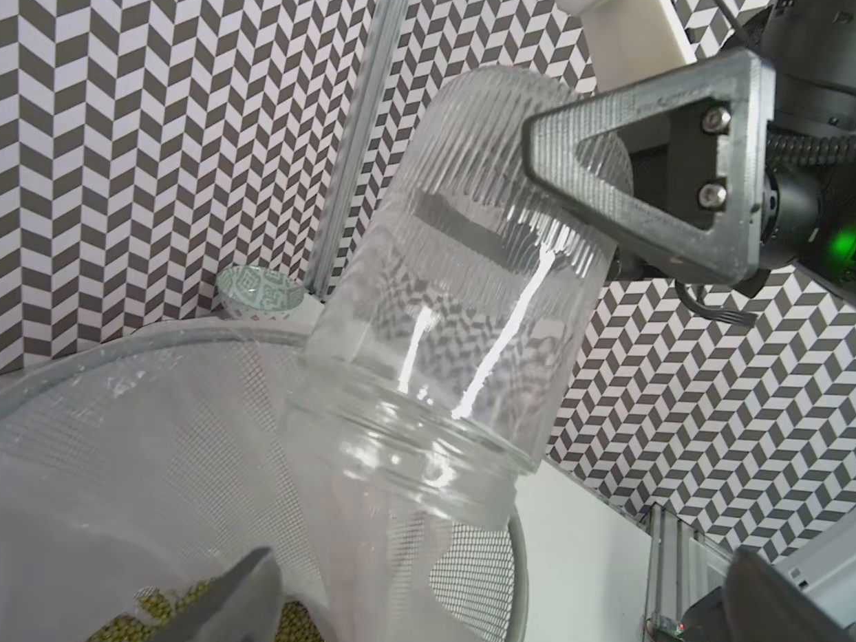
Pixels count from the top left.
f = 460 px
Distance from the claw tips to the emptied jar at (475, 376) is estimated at 0.046 m.
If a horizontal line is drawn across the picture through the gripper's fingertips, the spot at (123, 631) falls below it.
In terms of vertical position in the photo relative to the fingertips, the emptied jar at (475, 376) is further up.
